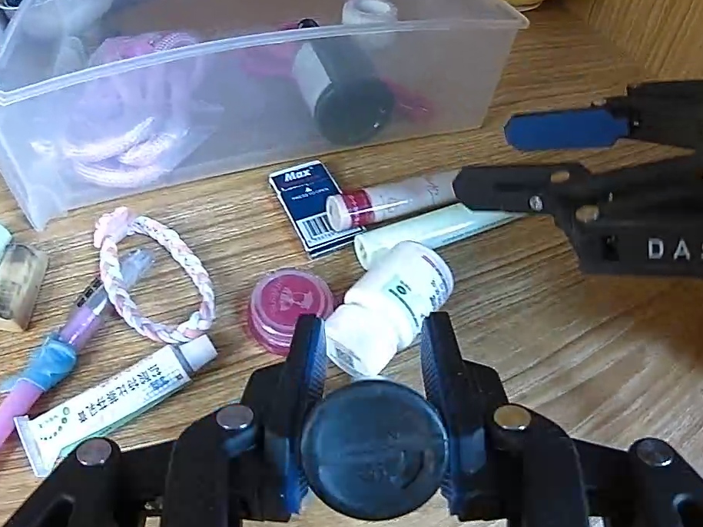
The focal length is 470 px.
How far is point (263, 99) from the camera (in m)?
0.197
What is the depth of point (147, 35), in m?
0.247
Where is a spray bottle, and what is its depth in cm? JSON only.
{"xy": [374, 448], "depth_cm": 7.4}
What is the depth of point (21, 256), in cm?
16.4
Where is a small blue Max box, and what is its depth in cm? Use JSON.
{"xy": [310, 201], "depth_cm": 21.2}
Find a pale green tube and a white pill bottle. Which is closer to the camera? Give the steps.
Pale green tube: pixel (436, 229), depth: about 20.1 cm
White pill bottle: pixel (392, 301), depth: about 15.6 cm
Depths: 15.6 < 20.1
Closer: white pill bottle
